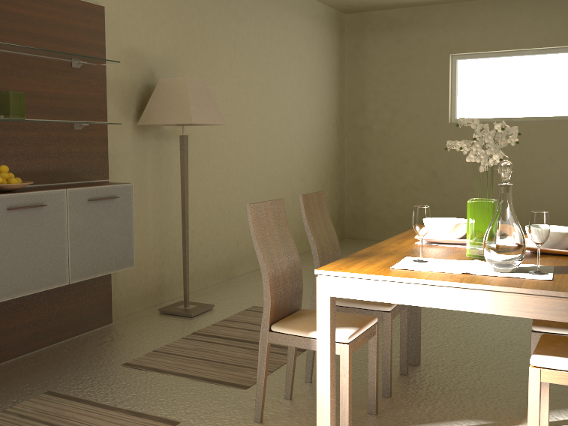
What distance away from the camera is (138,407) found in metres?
3.27

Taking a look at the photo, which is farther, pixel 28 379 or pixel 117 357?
pixel 117 357

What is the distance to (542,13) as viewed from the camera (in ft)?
25.4

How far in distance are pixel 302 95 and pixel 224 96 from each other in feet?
5.74

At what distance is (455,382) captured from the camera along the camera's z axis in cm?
365

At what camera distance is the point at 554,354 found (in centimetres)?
260

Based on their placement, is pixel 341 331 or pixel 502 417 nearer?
pixel 341 331

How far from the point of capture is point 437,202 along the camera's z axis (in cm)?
848

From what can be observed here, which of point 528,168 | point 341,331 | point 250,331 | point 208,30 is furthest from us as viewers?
point 528,168

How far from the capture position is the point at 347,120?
29.2 ft

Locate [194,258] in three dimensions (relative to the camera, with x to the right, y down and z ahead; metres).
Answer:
(-0.78, 0.40, 5.79)

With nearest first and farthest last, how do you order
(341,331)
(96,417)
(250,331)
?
1. (341,331)
2. (96,417)
3. (250,331)

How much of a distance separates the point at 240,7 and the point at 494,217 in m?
4.41

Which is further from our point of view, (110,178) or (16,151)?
(110,178)

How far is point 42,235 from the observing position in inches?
146

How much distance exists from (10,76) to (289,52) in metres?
3.95

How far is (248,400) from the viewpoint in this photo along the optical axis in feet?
11.1

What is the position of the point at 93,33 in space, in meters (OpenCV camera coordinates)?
(-1.30, -1.23, 4.47)

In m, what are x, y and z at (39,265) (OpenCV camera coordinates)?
(-1.37, 0.30, 3.69)

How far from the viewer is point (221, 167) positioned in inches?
241

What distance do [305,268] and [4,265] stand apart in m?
3.85

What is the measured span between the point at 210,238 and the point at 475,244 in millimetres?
3446

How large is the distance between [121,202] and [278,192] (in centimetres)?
308
